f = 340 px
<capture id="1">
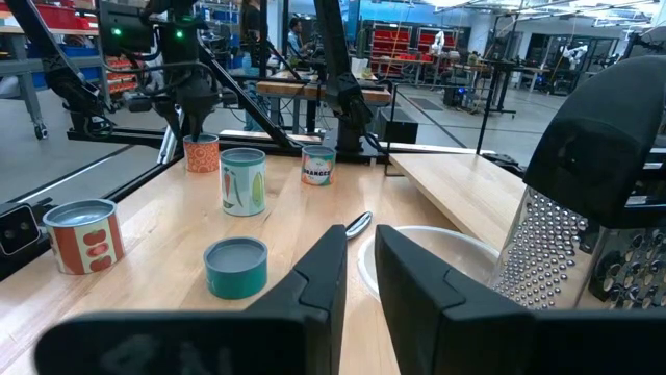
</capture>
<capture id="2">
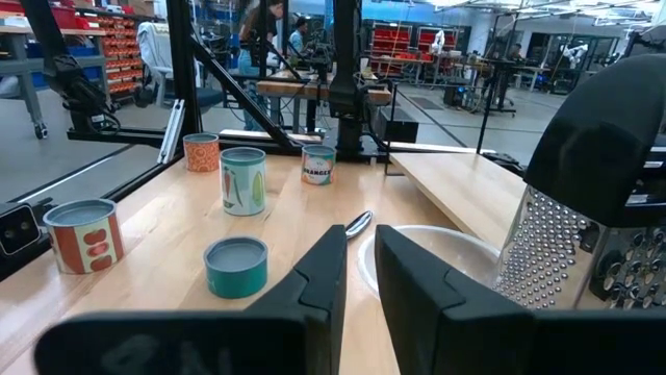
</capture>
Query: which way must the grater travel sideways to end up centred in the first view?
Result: left
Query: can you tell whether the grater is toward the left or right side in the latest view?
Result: right
